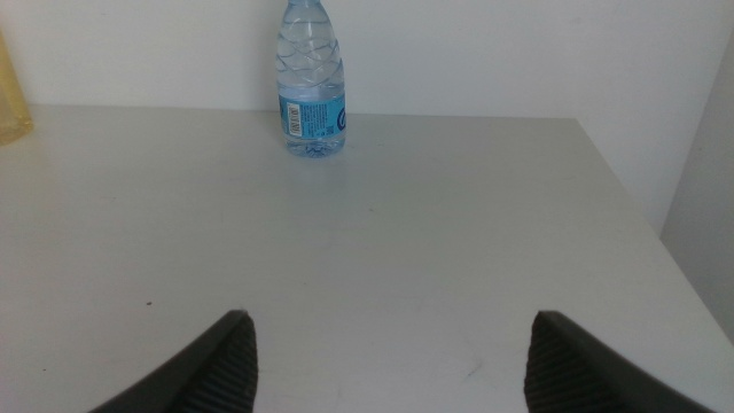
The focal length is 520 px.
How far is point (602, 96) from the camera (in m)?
0.608
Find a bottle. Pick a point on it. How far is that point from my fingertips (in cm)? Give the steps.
Where the fingertips would meet: pixel (391, 348), depth ≈ 11.9 cm
Bottle: pixel (310, 64), depth ≈ 48.7 cm
Forward = object depth − fingertip depth = 48.7 − 11.9 = 36.8 cm
Right of the fingertips ≈ -5.4 cm
Down from the fingertips ≈ -16.7 cm
Distance = √(forward² + right² + down²) = √(36.8² + (-5.4)² + (-16.7)²) = 40.8 cm
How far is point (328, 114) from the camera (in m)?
0.506
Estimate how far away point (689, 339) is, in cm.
31.7
